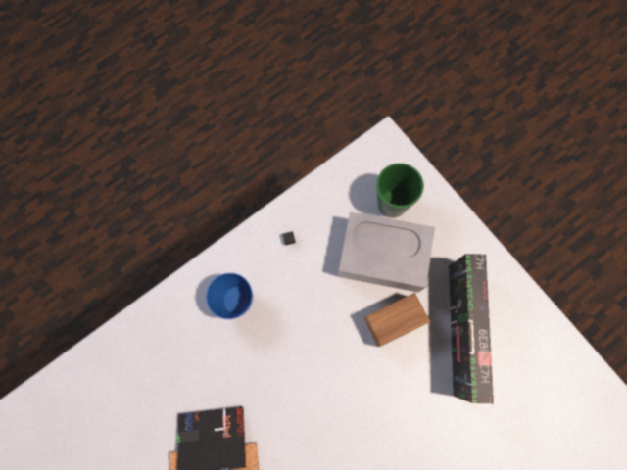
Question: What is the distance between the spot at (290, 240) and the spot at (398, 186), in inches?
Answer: ~7.2 in

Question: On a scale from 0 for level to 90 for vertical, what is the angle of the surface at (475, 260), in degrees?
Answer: ~0 deg

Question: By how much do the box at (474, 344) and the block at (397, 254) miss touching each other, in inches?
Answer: ~1.5 in

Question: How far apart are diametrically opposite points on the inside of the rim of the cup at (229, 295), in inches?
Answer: ~2.4 in

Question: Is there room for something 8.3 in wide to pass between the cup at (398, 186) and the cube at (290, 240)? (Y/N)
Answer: N

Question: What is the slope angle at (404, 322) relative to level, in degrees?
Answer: ~0 deg

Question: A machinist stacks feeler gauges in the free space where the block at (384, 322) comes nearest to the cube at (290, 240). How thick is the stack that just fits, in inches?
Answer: ~6.0 in

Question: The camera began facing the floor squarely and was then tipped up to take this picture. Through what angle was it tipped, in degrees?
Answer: ~13 deg

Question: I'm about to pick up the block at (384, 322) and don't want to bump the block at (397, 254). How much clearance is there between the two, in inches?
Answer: ~0.3 in

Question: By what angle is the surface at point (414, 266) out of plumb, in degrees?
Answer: ~90 deg

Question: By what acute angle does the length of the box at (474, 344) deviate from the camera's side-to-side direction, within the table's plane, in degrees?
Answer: ~88 deg

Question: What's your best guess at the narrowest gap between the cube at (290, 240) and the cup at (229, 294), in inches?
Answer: ~3.3 in

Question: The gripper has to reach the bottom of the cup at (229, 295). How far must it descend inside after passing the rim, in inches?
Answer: ~2.4 in

